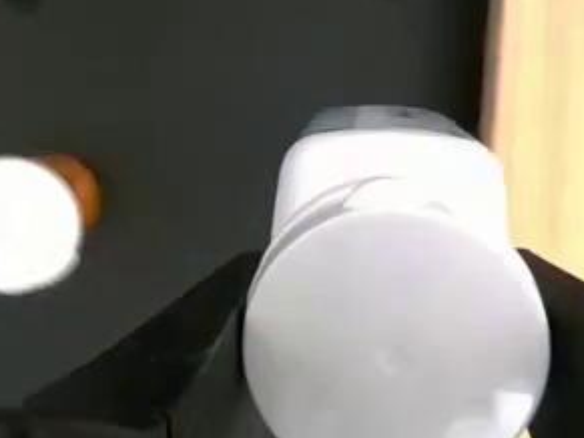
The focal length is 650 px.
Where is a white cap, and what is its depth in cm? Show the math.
Pixel: (11, 222)
Edges: (8, 157), (8, 292)
Size in pixels = 292 - 157 = 135 px
Actual size ≈ 4.5 cm
Distance from the camera = focal length · actual size / size in pixels = 650 · 4.5 / 135 = 21.7 cm
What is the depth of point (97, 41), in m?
0.278
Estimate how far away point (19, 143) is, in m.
0.277
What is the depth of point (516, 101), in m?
0.260
